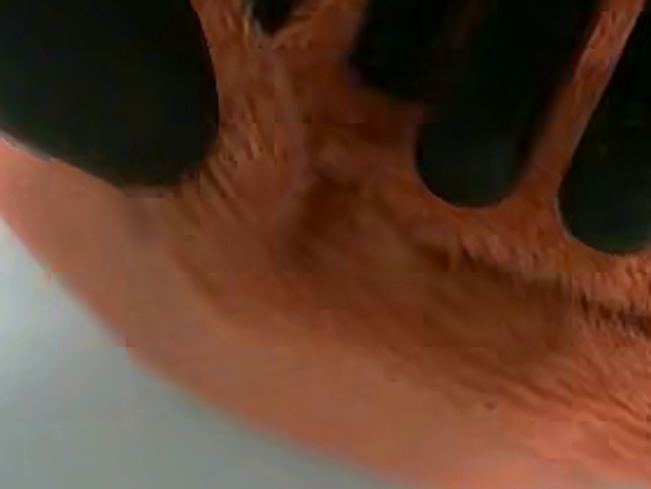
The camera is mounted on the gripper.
How far from the camera would you say the spot at (x=75, y=401) is (cm)? Return JSON.

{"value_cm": 11.5}

How far off is the spot at (x=80, y=397) from whoever took this picture (cm)? Return JSON.

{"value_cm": 11.6}

I'd like the distance from the camera to the spot at (x=315, y=299). Measure in cm. Return JSON.

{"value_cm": 11.8}

Along the viewing direction, how far away is the spot at (x=66, y=308) (cm)? Return JSON.

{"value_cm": 12.0}

Please report the distance between the lens and the spot at (x=66, y=343). Measure in cm. Return JSON.

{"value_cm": 11.8}

